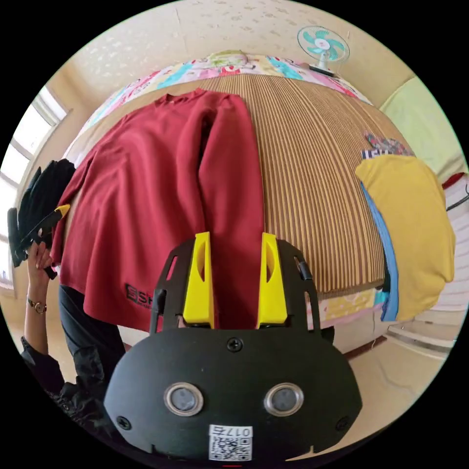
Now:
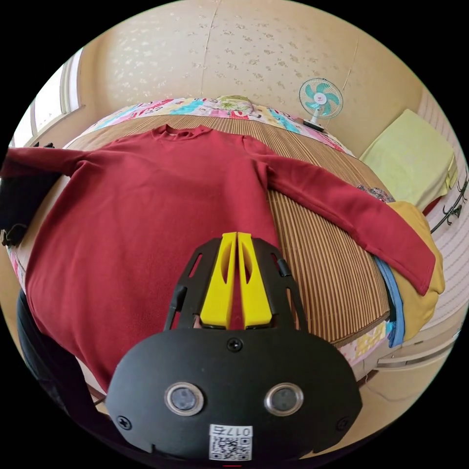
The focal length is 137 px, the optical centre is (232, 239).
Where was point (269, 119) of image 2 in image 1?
[265, 68]
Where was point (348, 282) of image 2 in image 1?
[325, 240]
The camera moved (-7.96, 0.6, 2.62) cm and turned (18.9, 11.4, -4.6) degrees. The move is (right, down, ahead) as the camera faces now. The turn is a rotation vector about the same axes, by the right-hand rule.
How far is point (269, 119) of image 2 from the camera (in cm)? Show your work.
Match in image 1: (265, 68)
Lens distortion: too large to triangulate
Estimated depth ~ 61.2 cm
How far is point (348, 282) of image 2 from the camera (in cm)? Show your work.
Match in image 1: (325, 240)
Lens distortion: too large to triangulate
Estimated depth ~ 15.9 cm
